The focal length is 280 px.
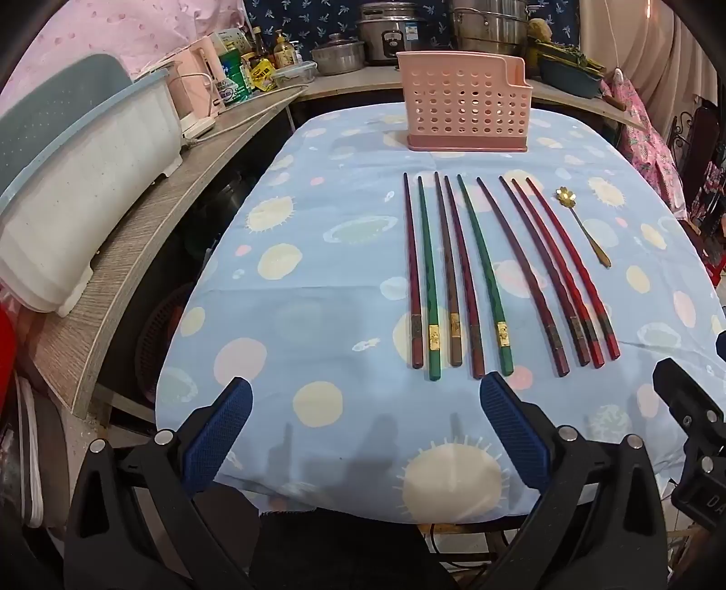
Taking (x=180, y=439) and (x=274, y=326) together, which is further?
(x=274, y=326)

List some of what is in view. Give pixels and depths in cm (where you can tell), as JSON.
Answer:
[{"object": "pink perforated utensil holder", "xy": [467, 109], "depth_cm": 29.2}, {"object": "blue patterned tablecloth", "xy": [317, 272], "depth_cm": 24.9}, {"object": "wooden counter", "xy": [150, 236], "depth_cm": 24.1}, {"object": "rice cooker", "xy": [395, 32]}, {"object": "white dish rack", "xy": [81, 199]}, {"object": "small gold flower-shaped spoon", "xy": [582, 227], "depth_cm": 22.9}]

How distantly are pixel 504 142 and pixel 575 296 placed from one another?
10.38 inches

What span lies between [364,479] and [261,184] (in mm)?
390

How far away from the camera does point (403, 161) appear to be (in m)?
0.341

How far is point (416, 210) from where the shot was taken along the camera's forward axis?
0.911 ft

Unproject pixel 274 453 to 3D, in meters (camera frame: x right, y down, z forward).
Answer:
(-0.061, 0.108, 0.160)

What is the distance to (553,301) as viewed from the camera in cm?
19.1

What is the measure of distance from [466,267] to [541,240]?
0.292ft

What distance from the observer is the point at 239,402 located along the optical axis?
0.314 feet

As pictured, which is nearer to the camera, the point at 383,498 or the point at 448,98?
the point at 383,498

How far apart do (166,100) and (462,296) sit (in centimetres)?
49.4

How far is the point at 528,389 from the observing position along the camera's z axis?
0.518 ft

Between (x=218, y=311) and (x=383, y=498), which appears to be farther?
(x=218, y=311)

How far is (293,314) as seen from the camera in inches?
8.92

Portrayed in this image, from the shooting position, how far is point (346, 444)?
0.159 m

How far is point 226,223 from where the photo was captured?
0.561 meters

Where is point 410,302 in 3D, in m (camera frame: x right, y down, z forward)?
(0.037, 0.007, 0.215)
